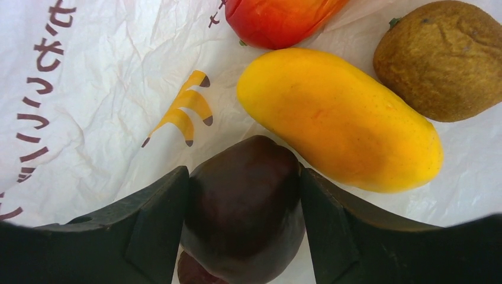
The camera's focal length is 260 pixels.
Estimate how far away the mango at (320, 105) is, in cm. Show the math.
True span: about 11.5 cm
Opposite edges: (256, 59), (426, 183)
Apparent span = sqrt((426 - 256)^2 + (183 - 59)^2) = 210 px
Depth = focal length * true span / apparent span = 260 * 11.5 / 210 = 14.2 cm
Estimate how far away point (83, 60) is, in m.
0.182
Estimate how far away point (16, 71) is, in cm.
18.9
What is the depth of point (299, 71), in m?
0.137
